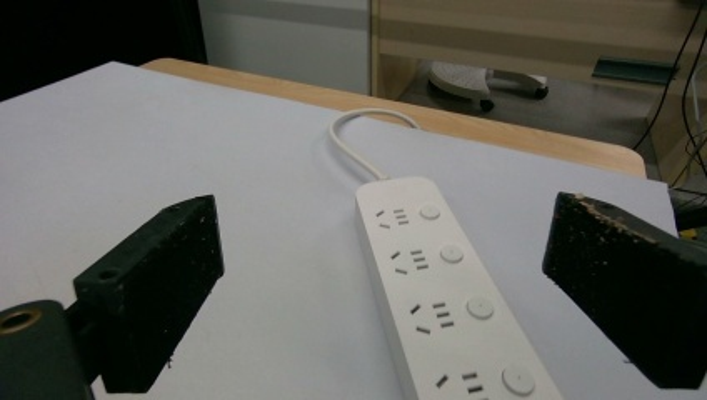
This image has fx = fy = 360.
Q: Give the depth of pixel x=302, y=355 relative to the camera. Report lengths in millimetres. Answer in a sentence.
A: The z-distance from the camera to pixel x=302, y=355 is 221 mm.
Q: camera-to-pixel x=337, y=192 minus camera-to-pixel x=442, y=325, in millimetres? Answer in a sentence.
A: The depth offset of pixel x=337, y=192 relative to pixel x=442, y=325 is 141 mm.
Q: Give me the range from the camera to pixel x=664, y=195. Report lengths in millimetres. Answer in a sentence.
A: The depth at pixel x=664, y=195 is 326 mm.
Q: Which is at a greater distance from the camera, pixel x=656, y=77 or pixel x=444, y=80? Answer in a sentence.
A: For pixel x=656, y=77 versus pixel x=444, y=80, the deeper object is pixel x=444, y=80.
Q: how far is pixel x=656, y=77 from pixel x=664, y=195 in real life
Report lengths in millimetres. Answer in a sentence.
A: Pixel x=656, y=77 lies at a distance from pixel x=664, y=195 of about 1144 mm.
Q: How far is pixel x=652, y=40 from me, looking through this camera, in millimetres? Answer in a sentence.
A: The camera sees pixel x=652, y=40 at a depth of 1106 mm.
